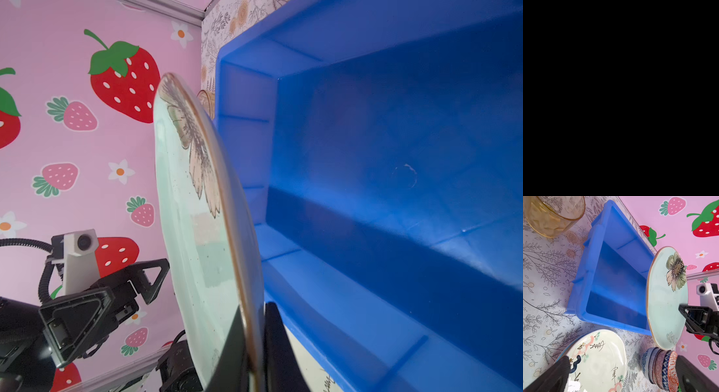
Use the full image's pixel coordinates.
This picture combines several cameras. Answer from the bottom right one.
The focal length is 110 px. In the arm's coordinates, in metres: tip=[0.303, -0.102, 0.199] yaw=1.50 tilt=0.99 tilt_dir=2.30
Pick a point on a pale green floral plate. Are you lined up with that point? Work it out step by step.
Pale green floral plate: pixel (664, 305)
Spot straight below the gripper: (553, 338)
Error right in the picture ≈ 0.164 m
Error up in the picture ≈ 0.064 m
Picture right, in the arm's axes = (cos(yaw), sin(yaw)) = (cos(1.50), sin(1.50)) = (0.071, 0.997)
Picture up, in the arm's axes = (-sin(yaw), cos(yaw)) = (-0.997, 0.071)
Move = error right * picture right + error up * picture up = 0.164 * (0.071, 0.997) + 0.064 * (-0.997, 0.071) = (-0.052, 0.168) m
Goal = tip + move = (0.303, -0.102) + (-0.052, 0.168) = (0.251, 0.066) m
Length of the move = sqrt((-0.052)^2 + 0.168^2) = 0.176 m
Lined up (within 0.02 m)? 0.176 >= 0.02, so no
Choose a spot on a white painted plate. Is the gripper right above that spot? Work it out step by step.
White painted plate: pixel (596, 359)
Spot straight below the gripper: (553, 338)
Error right in the picture ≈ 0.100 m
Error up in the picture ≈ -0.058 m
Picture right, in the arm's axes = (cos(yaw), sin(yaw)) = (cos(1.50), sin(1.50)) = (0.071, 0.997)
Picture up, in the arm's axes = (-sin(yaw), cos(yaw)) = (-0.997, 0.071)
Move = error right * picture right + error up * picture up = 0.100 * (0.071, 0.997) + (-0.058) * (-0.997, 0.071) = (0.065, 0.096) m
Goal = tip + move = (0.303, -0.102) + (0.065, 0.096) = (0.368, -0.006) m
Length of the move = sqrt(0.065^2 + 0.096^2) = 0.116 m
Lined up (within 0.02 m)? 0.116 >= 0.02, so no
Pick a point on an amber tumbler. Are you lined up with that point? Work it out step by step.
Amber tumbler: pixel (552, 214)
Spot straight below the gripper: (553, 338)
Error right in the picture ≈ -0.044 m
Error up in the picture ≈ 0.175 m
Picture right, in the arm's axes = (cos(yaw), sin(yaw)) = (cos(1.50), sin(1.50)) = (0.071, 0.997)
Picture up, in the arm's axes = (-sin(yaw), cos(yaw)) = (-0.997, 0.071)
Move = error right * picture right + error up * picture up = -0.044 * (0.071, 0.997) + 0.175 * (-0.997, 0.071) = (-0.178, -0.031) m
Goal = tip + move = (0.303, -0.102) + (-0.178, -0.031) = (0.125, -0.133) m
Length of the move = sqrt((-0.178)^2 + (-0.031)^2) = 0.181 m
Lined up (within 0.02 m)? 0.181 >= 0.02, so no
